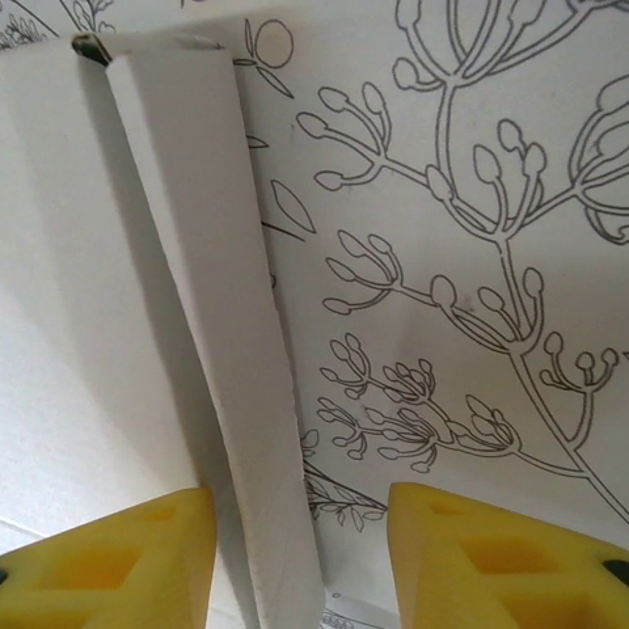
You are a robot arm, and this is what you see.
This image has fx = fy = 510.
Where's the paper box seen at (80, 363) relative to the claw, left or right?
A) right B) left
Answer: B
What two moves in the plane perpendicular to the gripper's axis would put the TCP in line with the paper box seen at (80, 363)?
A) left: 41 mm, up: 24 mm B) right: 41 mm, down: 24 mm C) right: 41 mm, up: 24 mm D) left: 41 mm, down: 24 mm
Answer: A
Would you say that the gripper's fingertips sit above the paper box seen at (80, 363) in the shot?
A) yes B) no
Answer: B
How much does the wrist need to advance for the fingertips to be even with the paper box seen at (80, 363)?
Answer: 12 mm
